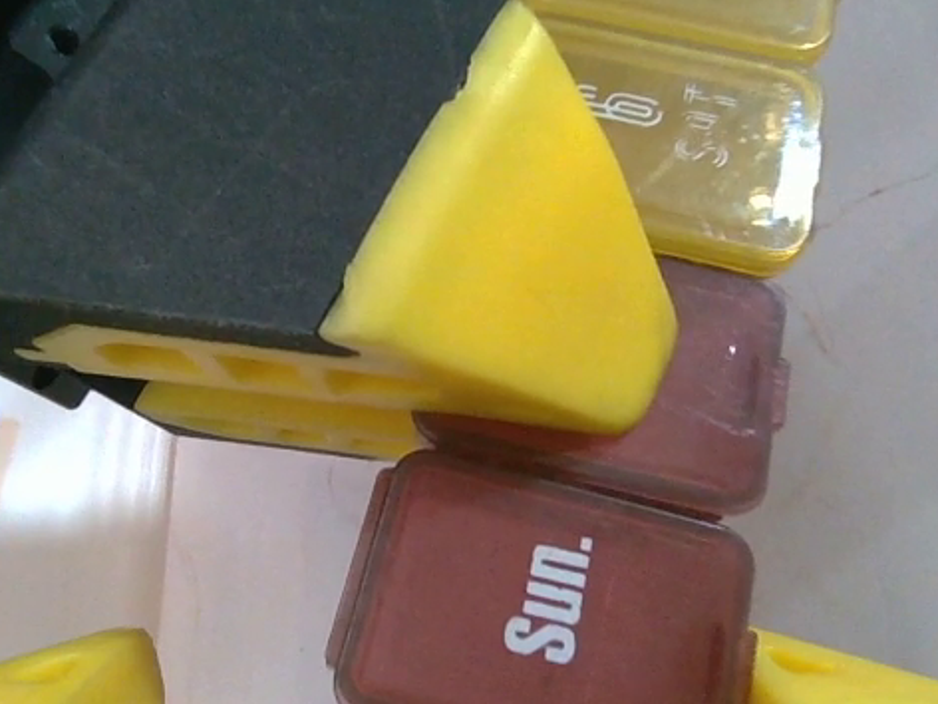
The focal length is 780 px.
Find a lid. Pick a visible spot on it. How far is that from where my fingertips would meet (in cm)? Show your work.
Where the fingertips would meet: at (421, 667), depth ≈ 9.4 cm
Lid: at (541, 627), depth ≈ 7.7 cm
Ahead = object depth − fingertip depth = 7.7 − 9.4 = -1.7 cm
Right of the fingertips ≈ 1.2 cm
Down from the fingertips ≈ -1.0 cm
Distance = √(ahead² + right² + down²) = √((-1.7)² + 1.2² + (-1.0)²) = 2.3 cm
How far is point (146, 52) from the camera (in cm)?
6.6
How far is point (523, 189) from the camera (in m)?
0.067
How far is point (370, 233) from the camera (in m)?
0.063
